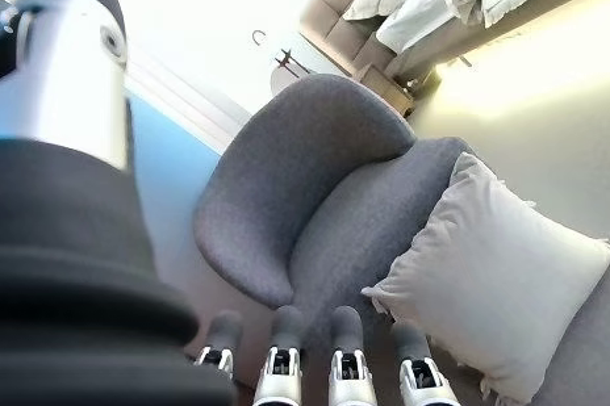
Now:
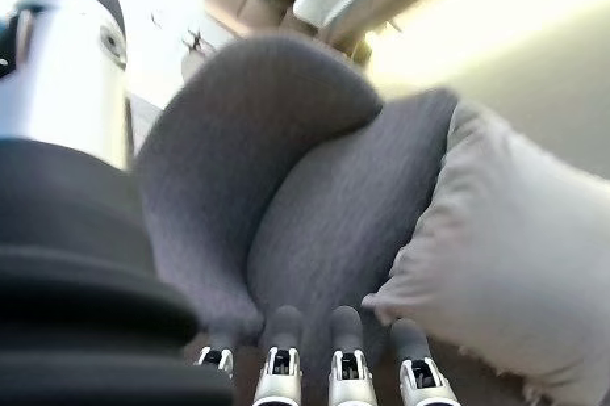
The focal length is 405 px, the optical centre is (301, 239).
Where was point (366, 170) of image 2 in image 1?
[386, 193]
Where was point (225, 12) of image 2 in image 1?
[315, 32]
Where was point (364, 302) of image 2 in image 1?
[363, 292]
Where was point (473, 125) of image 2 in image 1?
[470, 171]
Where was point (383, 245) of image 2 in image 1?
[386, 252]
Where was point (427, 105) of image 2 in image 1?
[441, 150]
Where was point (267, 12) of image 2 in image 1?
[353, 35]
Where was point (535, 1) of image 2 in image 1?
[582, 61]
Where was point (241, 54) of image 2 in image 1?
[311, 88]
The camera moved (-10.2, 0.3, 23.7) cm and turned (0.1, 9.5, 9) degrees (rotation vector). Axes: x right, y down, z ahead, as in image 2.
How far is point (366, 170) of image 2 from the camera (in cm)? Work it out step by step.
In image 1: (386, 193)
Lens distortion: small
With the camera's turn undone = (386, 193) rotated by (-0.1, -9.5, -9) degrees = (310, 187)
Parallax in x = 310 - 366 = -56 px
Pixels from centre = 310 - 301 = 9 px
Depth = (focal length * move right - pixels from centre * move ahead) / parallax = (405 * (-10.2) - 9 * 23.7) / (-56) = (-4131 - 213.3) / (-56) = -4344.3 / (-56) = 77.6 cm
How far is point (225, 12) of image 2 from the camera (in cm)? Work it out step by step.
In image 1: (315, 32)
Lens distortion: small
With the camera's turn undone = (315, 32) rotated by (-0.1, -9.5, -9) degrees = (215, 36)
Parallax in y = 36 - 12 = 24 px
Pixels from centre = 36 - 239 = -203 px
Depth = (focal length * move down - pixels from centre * move ahead) / parallax = (405 * 0.3 - (-203) * 23.7) / 24 = (121.5 - (-4811.1)) / 24 = 4932.6 / 24 = 205.5 cm
